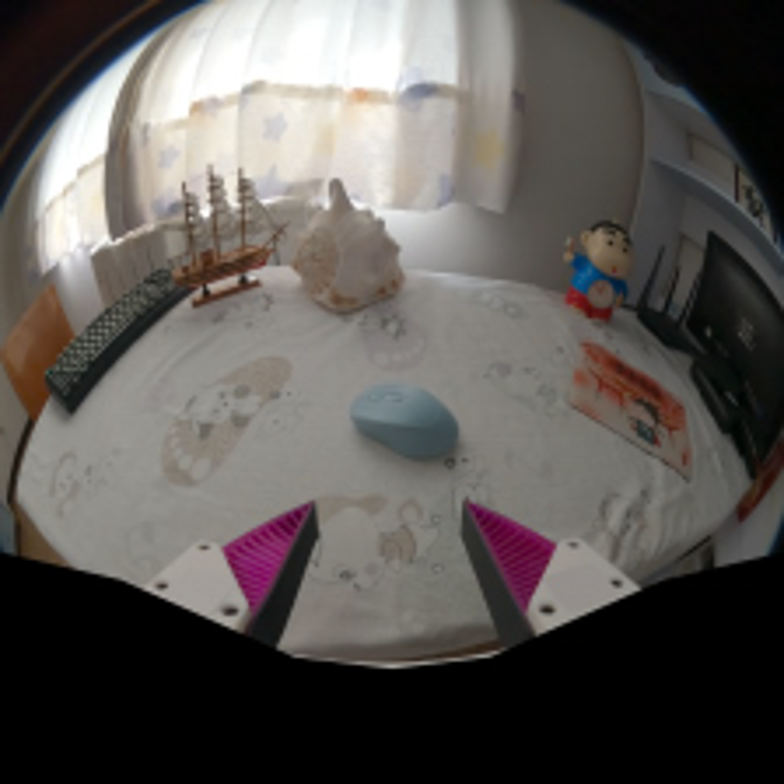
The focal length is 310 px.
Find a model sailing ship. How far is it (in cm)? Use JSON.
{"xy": [211, 264], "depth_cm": 39.0}
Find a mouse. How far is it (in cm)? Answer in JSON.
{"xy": [411, 421], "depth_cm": 26.1}
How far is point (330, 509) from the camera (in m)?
0.23
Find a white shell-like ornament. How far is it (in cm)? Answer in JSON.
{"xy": [348, 260], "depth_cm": 39.9}
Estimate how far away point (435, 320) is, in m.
0.45
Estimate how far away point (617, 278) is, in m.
0.44
